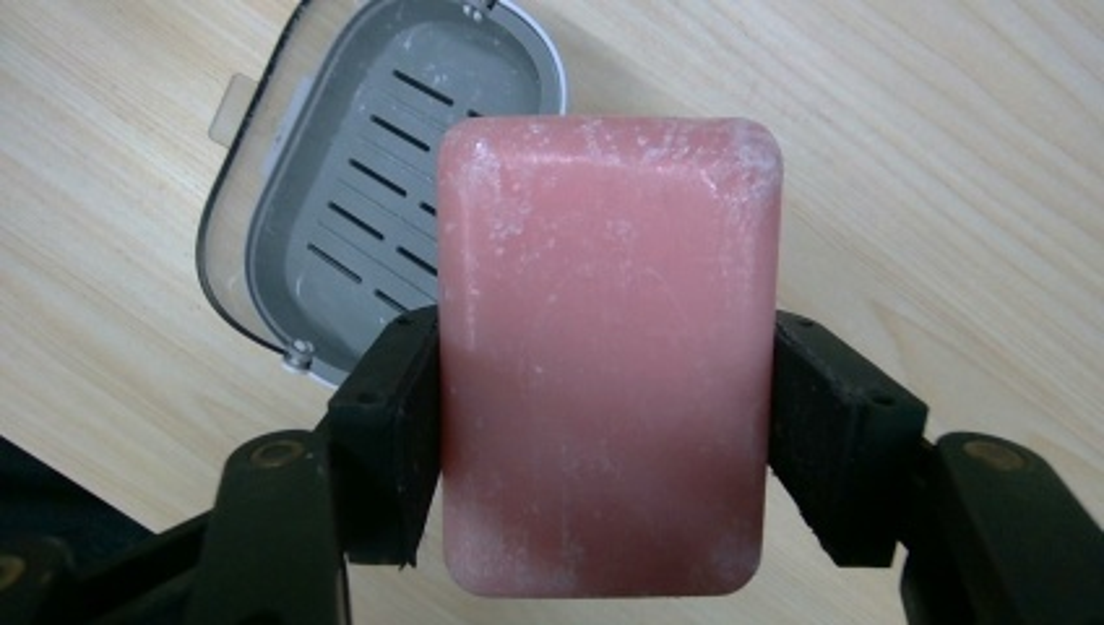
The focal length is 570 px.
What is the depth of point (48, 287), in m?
0.227
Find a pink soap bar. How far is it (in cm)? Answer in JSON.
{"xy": [607, 220], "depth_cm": 7.5}
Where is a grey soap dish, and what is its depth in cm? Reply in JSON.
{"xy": [316, 246], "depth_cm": 19.6}
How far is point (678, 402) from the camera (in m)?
0.078
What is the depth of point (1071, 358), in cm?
22.0
